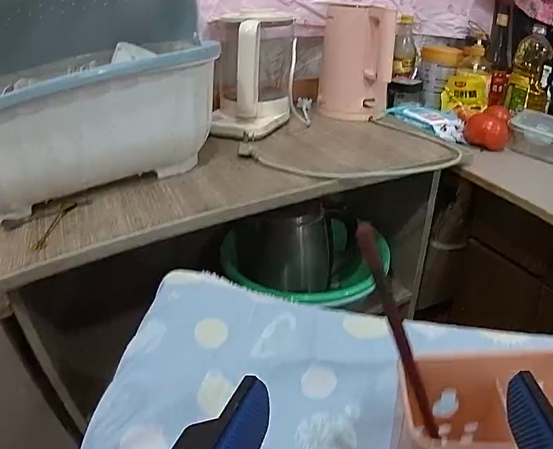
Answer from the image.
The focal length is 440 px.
<question>Along the viewing direction, how far away is the dish bin at [83, 135]? A rough figure will do.</question>
<answer>53 cm</answer>
<question>I'd like the distance from the camera to the green basin at [337, 293]. A rough figure will do.</question>
<answer>75 cm</answer>
<question>Measured from the camera, is point [245, 296] farther than the dark red chopstick at [396, 328]?</question>
<answer>yes</answer>
<question>Can you measure the dish bin at [83, 135] to the green basin at [337, 293]? A rough figure will do.</question>
<answer>49 cm</answer>
<question>what is distance of point [97, 422] to the camera
A rough figure will do.</question>
<answer>34 cm</answer>
<question>How far from the camera would you say point [321, 220] is? A rough figure will do.</question>
<answer>81 cm</answer>
